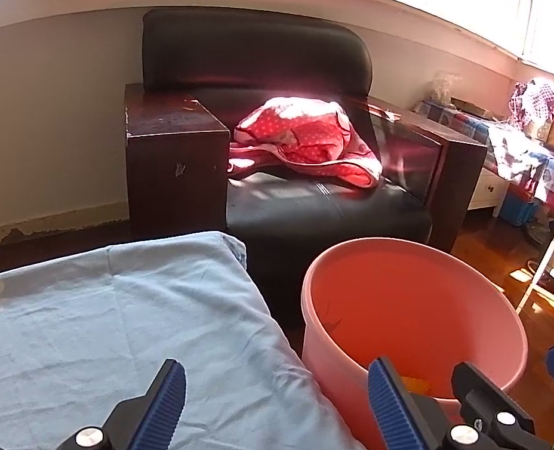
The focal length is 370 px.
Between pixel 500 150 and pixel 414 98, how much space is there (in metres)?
0.54

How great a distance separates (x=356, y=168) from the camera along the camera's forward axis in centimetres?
94.9

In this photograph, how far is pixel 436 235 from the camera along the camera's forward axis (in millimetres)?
982

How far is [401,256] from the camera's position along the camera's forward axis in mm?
404

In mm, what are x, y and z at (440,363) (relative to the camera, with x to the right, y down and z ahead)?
(202, 164, 396)

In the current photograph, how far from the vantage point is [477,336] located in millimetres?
349

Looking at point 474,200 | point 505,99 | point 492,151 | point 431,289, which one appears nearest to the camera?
point 431,289

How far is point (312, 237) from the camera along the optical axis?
0.79 meters

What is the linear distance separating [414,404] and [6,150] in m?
1.41

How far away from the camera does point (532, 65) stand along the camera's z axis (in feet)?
5.51

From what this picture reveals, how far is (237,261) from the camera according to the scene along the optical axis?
39.4cm

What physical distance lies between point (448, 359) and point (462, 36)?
1805mm

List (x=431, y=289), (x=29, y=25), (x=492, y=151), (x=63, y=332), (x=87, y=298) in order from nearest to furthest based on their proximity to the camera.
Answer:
(x=63, y=332) → (x=87, y=298) → (x=431, y=289) → (x=29, y=25) → (x=492, y=151)

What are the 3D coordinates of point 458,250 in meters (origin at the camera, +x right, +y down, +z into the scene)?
(0.807, 0.095, 1.497)

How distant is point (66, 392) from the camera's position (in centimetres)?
23.1

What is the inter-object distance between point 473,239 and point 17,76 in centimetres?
199.6

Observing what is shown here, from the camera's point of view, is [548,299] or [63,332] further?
[548,299]

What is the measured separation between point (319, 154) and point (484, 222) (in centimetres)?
129.7

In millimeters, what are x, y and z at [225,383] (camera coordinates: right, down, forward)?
(-40, 121, 264)

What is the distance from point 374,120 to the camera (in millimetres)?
1087

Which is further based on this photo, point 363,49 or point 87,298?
point 363,49

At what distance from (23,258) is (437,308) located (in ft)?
4.32

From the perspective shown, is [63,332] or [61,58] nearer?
[63,332]
